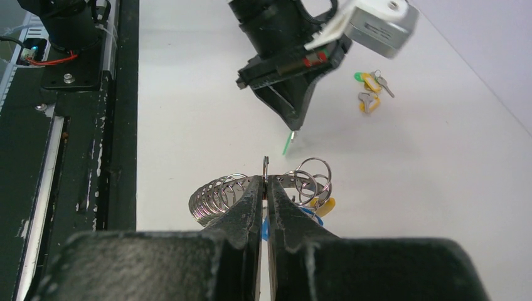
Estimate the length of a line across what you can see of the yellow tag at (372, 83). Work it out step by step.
True span ≈ 4.7 cm
Edges: (363, 73), (379, 91)
Span in the image = √((379 − 363)² + (91 − 73)²) = 24 px
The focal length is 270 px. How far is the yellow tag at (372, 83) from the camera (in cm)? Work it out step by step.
Distance = focal length × true span / span in the image = 270 × 4.7 / 24 = 52.9 cm
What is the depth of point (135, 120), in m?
0.378
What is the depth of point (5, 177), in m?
0.295
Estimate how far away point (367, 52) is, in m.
0.568
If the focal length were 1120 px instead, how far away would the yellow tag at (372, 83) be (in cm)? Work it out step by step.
Distance = focal length × true span / span in the image = 1120 × 4.7 / 24 = 219.3 cm
